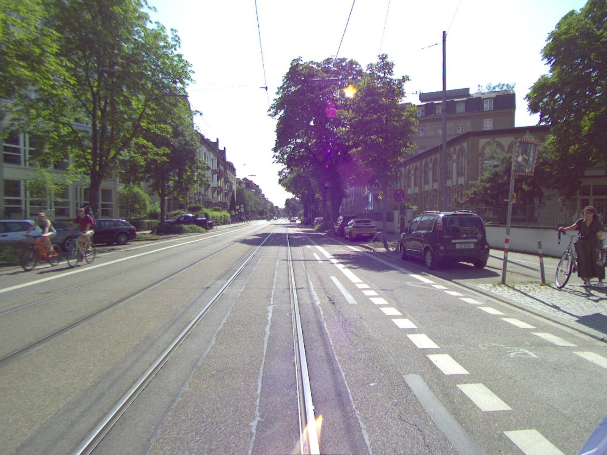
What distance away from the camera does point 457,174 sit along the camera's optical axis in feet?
107

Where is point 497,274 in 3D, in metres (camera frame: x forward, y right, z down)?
(9.25, 4.87, 1.14)

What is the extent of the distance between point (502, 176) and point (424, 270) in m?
16.9

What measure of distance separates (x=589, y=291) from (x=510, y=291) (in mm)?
1421

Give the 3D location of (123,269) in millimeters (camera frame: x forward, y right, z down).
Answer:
(11059, -5139, 1147)

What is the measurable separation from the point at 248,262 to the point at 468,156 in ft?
80.6

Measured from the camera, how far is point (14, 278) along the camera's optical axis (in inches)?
386

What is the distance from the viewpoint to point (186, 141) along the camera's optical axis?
3389 cm

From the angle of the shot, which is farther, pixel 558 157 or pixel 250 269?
pixel 558 157

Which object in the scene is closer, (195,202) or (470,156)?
(470,156)

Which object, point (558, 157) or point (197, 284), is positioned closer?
point (197, 284)

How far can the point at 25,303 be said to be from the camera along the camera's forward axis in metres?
6.74

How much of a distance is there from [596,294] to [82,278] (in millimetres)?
11198

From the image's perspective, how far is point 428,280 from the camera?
29.2 ft

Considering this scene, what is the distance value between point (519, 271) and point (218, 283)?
7.56 metres

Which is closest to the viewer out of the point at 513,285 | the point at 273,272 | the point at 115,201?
the point at 513,285

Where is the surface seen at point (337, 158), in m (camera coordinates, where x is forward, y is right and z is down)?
(34.61, 3.15, -6.16)

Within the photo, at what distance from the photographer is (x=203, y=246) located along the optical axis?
63.9 feet

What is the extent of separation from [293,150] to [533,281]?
1243 inches

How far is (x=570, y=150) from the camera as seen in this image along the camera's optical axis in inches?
900

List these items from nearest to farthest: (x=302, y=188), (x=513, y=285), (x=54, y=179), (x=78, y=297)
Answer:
1. (x=78, y=297)
2. (x=513, y=285)
3. (x=54, y=179)
4. (x=302, y=188)

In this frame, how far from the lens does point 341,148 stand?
35543 mm

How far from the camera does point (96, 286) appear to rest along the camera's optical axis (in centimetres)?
817
